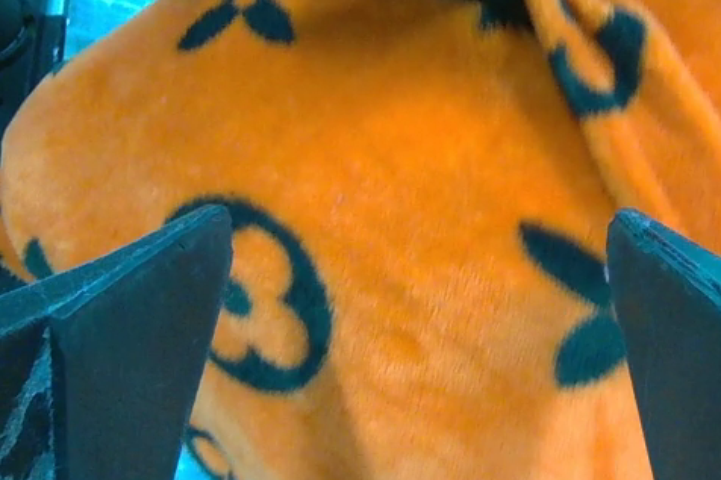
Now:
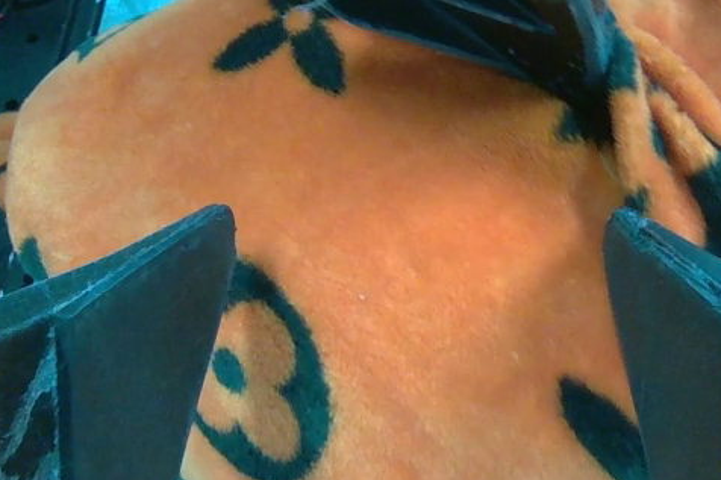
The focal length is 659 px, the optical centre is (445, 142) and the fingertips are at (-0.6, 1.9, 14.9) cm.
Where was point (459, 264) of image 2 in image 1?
[417, 151]
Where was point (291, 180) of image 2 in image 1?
[262, 120]
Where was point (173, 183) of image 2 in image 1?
[157, 150]
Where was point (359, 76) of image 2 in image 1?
[306, 24]
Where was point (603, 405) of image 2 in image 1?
[559, 237]
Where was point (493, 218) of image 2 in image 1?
[438, 108]
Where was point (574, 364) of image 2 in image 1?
[529, 210]
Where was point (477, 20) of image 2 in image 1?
out of view
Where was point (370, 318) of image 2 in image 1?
[349, 214]
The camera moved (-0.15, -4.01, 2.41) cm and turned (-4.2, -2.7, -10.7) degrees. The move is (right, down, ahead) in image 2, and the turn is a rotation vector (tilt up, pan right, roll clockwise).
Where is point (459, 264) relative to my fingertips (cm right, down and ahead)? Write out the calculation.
In image 1: (417, 151)
Lens distortion: small
Corrected for the turn = (417, 151) rotated by (4.2, 2.7, 10.7) degrees = (451, 100)
Parallax in y = 100 − 264 = -164 px
Pixels from centre = 100 − 142 = -42 px
Depth = (focal length × move down − pixels from centre × move ahead) ÷ parallax = (659 × (-4.01) − (-42) × 2.41) ÷ (-164) = (-2642.59 − (-101.22)) ÷ (-164) = -2541.37 ÷ (-164) = 15.5 cm
Right of the camera = (x − centre x) × depth ÷ focal length = (459 − 445) × 15.5 ÷ 659 = 0.3 cm
Down from the camera = (y − centre y) × depth ÷ focal length = (264 − 142) × 15.5 ÷ 659 = 2.9 cm
Offset = (right, down, depth) − fingertips = (0.3, 2.9, 15.5) − (-0.6, 1.9, 14.9) = (0.9, 1.0, 0.6) cm
If I closed now, would that point be between the fingertips? maybe
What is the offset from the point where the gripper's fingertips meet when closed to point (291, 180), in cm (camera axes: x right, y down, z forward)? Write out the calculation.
In image 1: (262, 120)
Lens distortion: small
Corrected for the turn = (262, 120) rotated by (4.2, 2.7, 10.7) degrees = (305, 42)
Parallax in y = 42 − 180 = -138 px
Pixels from centre = 42 − 142 = -100 px
Depth = (focal length × move down − pixels from centre × move ahead) ÷ parallax = (659 × (-4.01) − (-100) × 2.41) ÷ (-138) = (-2642.59 − (-241)) ÷ (-138) = -2401.59 ÷ (-138) = 17.4 cm
Right of the camera = (x − centre x) × depth ÷ focal length = (291 − 445) × 17.4 ÷ 659 = -4.1 cm
Down from the camera = (y − centre y) × depth ÷ focal length = (180 − 142) × 17.4 ÷ 659 = 1.0 cm
Offset = (right, down, depth) − fingertips = (-4.1, 1.0, 17.4) − (-0.6, 1.9, 14.9) = (-3.5, -0.9, 2.5) cm
If I closed now, would that point be between the fingertips? no
